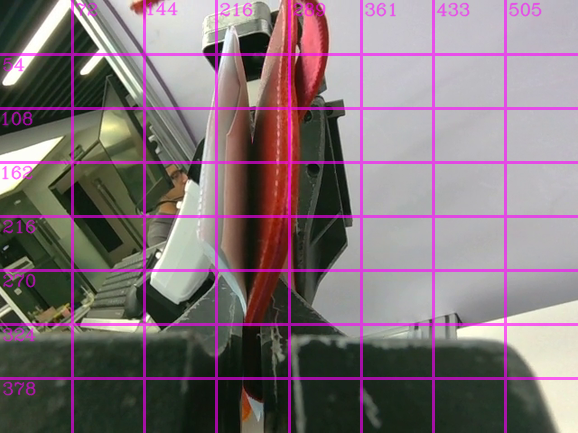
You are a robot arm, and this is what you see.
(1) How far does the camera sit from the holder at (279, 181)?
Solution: 9 cm
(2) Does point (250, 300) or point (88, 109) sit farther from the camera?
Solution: Point (88, 109)
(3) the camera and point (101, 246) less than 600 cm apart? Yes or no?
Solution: Yes
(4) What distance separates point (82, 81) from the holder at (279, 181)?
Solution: 464 cm
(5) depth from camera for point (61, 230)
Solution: 452 cm
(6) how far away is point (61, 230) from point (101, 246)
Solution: 51 cm
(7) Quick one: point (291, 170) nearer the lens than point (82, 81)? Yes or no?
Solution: Yes
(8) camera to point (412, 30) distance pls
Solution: 57 cm
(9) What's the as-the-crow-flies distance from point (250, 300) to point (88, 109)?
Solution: 527 cm
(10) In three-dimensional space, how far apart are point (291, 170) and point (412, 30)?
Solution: 57 cm
